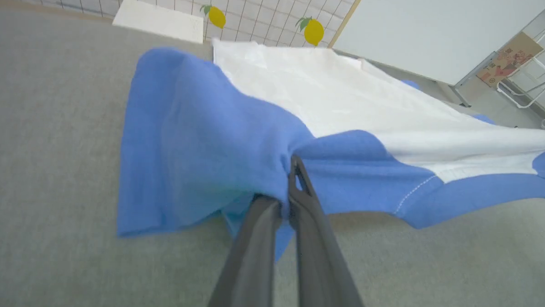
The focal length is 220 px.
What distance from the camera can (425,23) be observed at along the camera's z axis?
102.7 centimetres

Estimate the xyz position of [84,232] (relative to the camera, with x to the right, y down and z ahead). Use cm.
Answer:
(-11.1, 4.7, 13.2)

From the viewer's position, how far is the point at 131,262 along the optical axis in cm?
13.2

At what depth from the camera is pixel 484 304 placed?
8.21 inches

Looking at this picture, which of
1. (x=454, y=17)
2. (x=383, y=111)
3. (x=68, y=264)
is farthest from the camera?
(x=454, y=17)

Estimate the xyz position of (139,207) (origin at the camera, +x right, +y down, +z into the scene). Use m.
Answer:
(-0.086, 0.035, 0.147)

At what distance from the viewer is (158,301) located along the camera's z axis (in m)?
0.126

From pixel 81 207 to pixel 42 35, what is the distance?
19.3 cm

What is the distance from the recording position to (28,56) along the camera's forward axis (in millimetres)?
184

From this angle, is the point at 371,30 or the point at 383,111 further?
the point at 371,30

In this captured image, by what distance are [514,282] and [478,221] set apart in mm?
75

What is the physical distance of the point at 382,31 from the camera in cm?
103.4

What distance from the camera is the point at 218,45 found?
28.6 centimetres

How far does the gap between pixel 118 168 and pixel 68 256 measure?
0.194 ft

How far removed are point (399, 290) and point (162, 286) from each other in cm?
17.7

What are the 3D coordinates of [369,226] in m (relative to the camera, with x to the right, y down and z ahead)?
(0.087, 0.066, 0.203)

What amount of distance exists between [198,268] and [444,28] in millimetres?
1466

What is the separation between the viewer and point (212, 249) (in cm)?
14.9

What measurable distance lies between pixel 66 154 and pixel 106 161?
0.026 metres

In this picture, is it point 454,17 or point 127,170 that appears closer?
point 127,170

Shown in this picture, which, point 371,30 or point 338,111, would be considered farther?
point 371,30

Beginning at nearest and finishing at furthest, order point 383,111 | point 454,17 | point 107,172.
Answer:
point 107,172 → point 383,111 → point 454,17

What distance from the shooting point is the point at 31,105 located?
0.530ft
